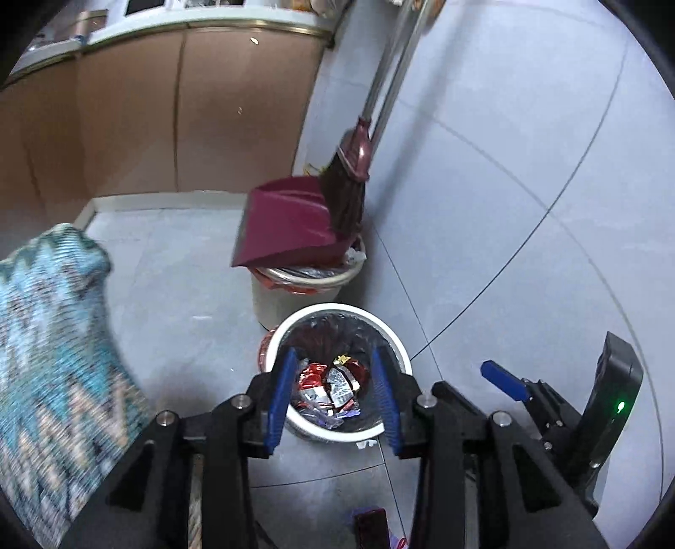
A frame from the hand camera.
Input: So how far away from us is the point at 332,499 in this picture? Give it in metres.
Output: 0.441 metres
Input: Does the point at 260,482 sit beyond the 0.9 metres mark from the camera? Yes or no?
Output: No
Input: The point at 193,192 is it farther from camera than the point at 449,289? Yes or no?
Output: Yes
Input: Determine whether the point at 303,127 or the point at 287,504 is closer to the camera.
Output: The point at 287,504
